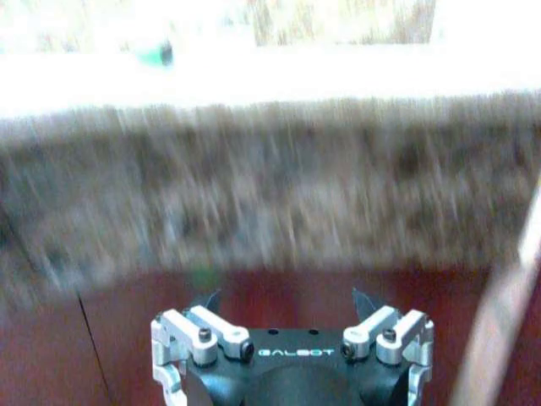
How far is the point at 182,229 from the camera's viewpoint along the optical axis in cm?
41.8

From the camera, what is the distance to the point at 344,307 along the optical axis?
17.41 inches

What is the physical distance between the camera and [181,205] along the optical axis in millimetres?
408
